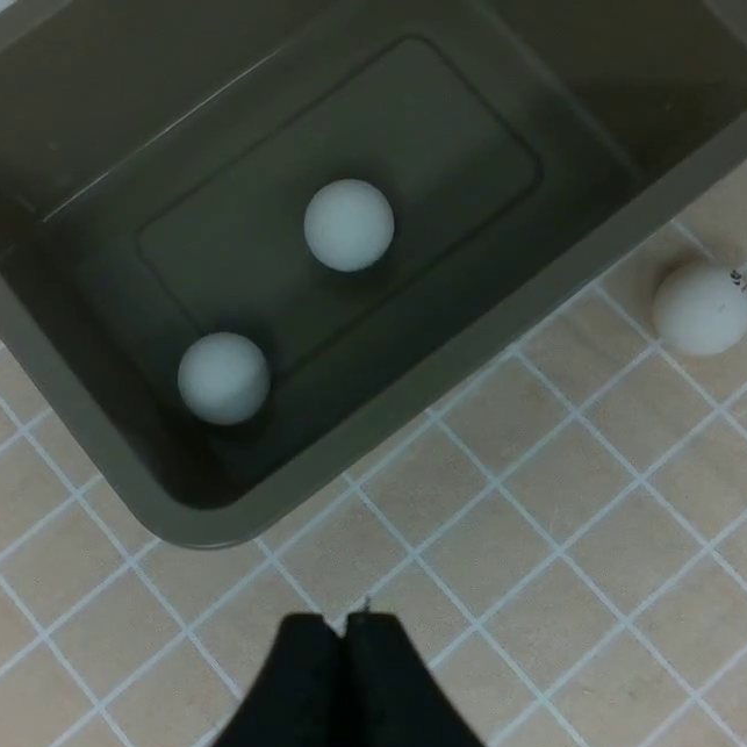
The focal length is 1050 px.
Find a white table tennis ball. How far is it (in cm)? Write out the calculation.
Pixel: (351, 216)
Edges: (349, 179), (349, 271)
Span in pixels = 271 - 179 = 92 px
Physical span ≈ 3.9 cm
Depth = focal length · physical span / span in pixels = 1050 · 3.9 / 92 = 44.5 cm
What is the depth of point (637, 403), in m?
0.467
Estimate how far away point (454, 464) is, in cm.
46.1
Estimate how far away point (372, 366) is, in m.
0.464
